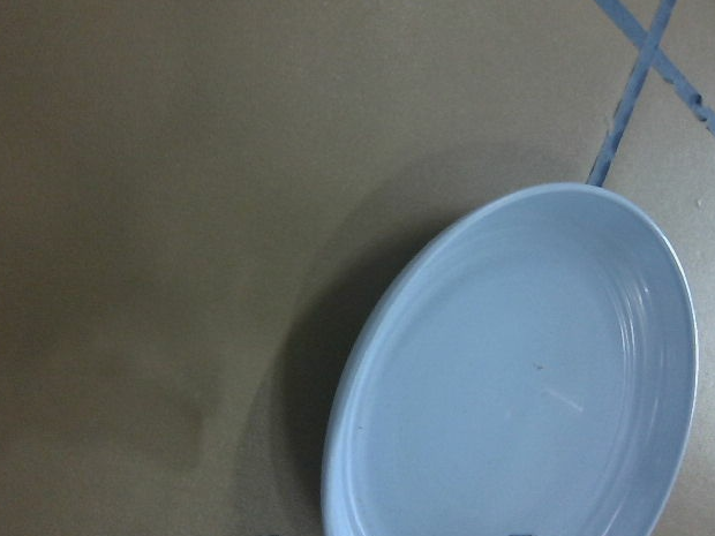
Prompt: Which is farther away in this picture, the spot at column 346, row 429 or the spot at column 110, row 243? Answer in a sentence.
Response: The spot at column 346, row 429 is the farther one.

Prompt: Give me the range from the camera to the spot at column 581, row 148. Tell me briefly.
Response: Somewhere near 237 mm.

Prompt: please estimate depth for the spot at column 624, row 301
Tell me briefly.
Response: Estimated at 254 mm.

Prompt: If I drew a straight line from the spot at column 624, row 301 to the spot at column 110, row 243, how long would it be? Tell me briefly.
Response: Just about 223 mm.

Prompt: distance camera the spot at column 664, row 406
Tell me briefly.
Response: 264 mm, roughly.

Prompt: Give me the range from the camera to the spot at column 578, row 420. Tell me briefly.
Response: Roughly 255 mm from the viewpoint.

